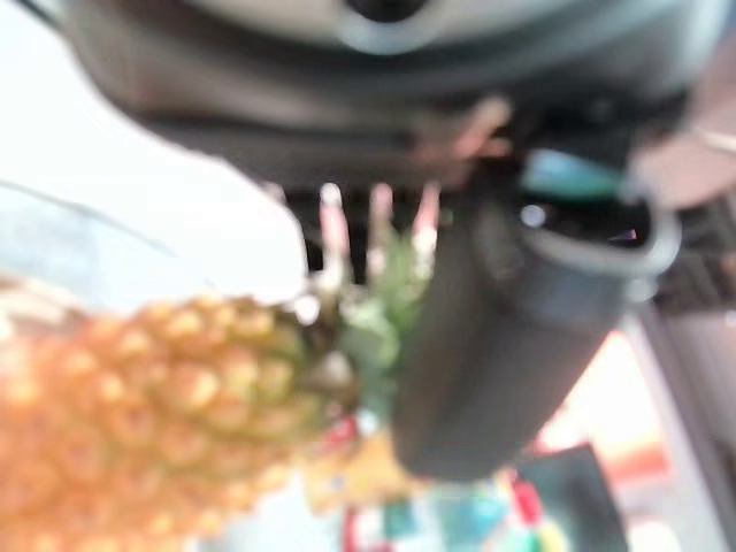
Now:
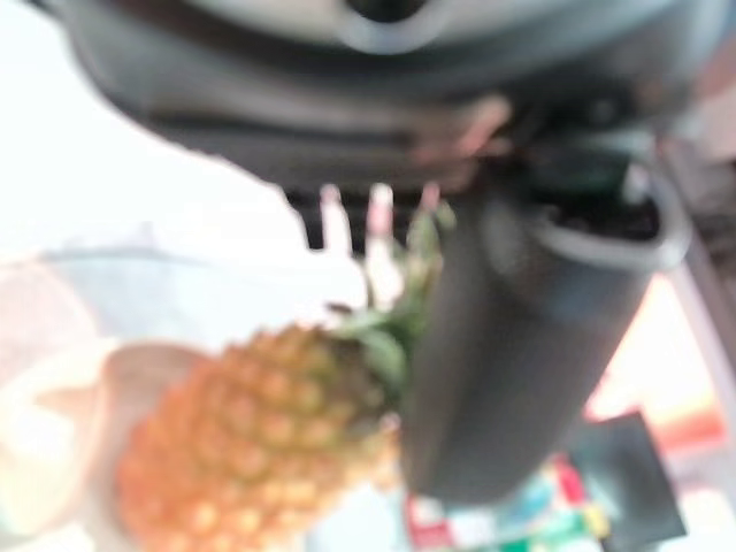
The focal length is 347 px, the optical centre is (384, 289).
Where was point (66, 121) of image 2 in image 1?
out of view
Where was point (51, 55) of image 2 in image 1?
out of view
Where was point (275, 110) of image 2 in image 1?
on the gripper
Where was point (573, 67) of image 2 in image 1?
on the gripper
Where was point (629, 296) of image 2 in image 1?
on the gripper
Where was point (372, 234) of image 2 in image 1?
hidden
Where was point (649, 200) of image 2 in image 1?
on the gripper
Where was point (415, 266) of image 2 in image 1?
hidden
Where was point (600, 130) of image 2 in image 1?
on the gripper
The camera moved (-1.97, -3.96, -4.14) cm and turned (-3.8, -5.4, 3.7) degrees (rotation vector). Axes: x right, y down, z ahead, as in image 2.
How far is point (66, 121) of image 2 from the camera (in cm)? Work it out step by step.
In image 1: out of view, so can't triangulate
Depth ≈ 48.5 cm
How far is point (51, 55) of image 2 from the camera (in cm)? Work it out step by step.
In image 1: out of view, so can't triangulate
Depth ≈ 48.8 cm
